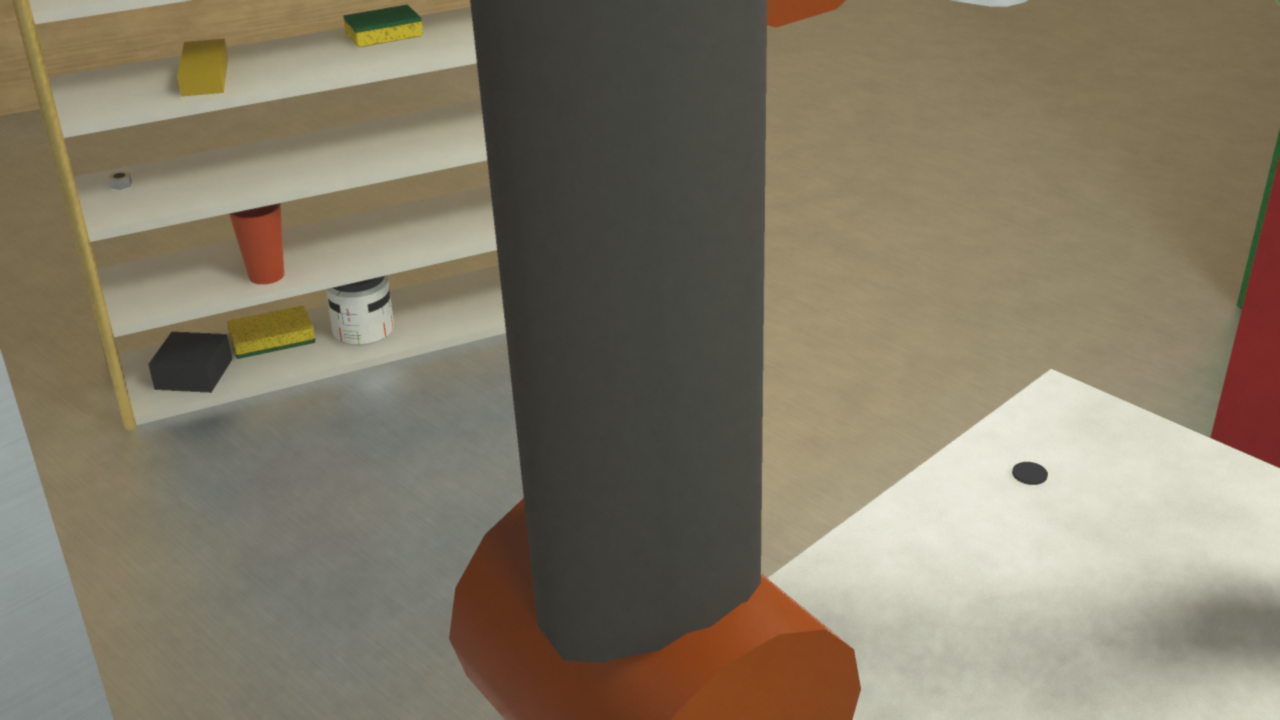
Q1. Range to the coin at (1029, 473) (mm)?
A1. 764 mm

Q2. In this picture, how far from the camera is the surface at (320, 314) (mm)?
A2. 2165 mm

Q3. Along the viewing direction, how far away is the surface at (589, 409) (mm)?
A3. 327 mm

Q4. I need to know if the surface at (262, 641) is closer than 780 mm to the camera.
A4. Nope

Q5. Which sits closer to the camera, the surface at (748, 338) or the surface at (1106, 598), in this frame?
A5. The surface at (748, 338)

Q6. Looking at this photo, what's the depth of the surface at (914, 142) (mm)?
A6. 2668 mm

Q7. Checking: how far is the surface at (569, 91) from my camera right now (mm)?
A7. 284 mm

